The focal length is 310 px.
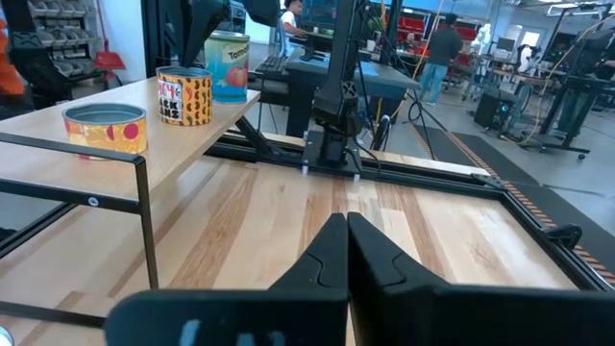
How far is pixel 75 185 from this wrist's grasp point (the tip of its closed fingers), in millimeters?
226

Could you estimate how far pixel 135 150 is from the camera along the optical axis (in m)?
0.282

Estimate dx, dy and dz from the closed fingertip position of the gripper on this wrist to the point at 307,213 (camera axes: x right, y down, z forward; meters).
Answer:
(-0.020, 0.043, 0.403)

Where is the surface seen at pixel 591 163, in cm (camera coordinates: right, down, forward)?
(334.0, -14.9, 370.7)

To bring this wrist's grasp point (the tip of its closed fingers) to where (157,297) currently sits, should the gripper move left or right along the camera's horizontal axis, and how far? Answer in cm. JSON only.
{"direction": "left", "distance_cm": 2.8}

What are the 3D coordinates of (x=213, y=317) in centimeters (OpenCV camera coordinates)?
(-1.1, 1.6, 3.5)

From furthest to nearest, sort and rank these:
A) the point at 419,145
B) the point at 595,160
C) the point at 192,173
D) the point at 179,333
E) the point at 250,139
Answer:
the point at 595,160 > the point at 419,145 > the point at 250,139 > the point at 192,173 > the point at 179,333

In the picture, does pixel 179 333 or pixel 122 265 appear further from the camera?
pixel 122 265

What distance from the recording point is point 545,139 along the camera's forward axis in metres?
3.951

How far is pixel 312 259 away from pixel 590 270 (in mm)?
582

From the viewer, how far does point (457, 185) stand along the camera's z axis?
0.660 meters

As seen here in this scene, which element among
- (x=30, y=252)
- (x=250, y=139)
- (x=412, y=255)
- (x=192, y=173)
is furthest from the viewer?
(x=250, y=139)

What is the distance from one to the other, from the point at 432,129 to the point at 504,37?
1.667 m

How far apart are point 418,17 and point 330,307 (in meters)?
4.972

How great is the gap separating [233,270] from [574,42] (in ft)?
15.570

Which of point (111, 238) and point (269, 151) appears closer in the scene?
point (111, 238)

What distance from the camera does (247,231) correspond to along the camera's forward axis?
1.474ft

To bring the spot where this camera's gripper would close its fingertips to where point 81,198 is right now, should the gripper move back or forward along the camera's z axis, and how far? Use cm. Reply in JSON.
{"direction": "forward", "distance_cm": 11.8}

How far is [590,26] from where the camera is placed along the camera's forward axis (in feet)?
12.223

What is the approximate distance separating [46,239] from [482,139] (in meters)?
4.382

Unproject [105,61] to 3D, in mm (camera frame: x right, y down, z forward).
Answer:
(-2405, -1328, 3555)

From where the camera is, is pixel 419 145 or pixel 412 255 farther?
pixel 419 145

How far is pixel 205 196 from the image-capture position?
1.677ft

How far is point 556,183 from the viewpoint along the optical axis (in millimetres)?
3019

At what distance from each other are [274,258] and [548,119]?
466.9 centimetres

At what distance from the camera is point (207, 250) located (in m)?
0.401

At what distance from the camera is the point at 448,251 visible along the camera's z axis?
0.475m
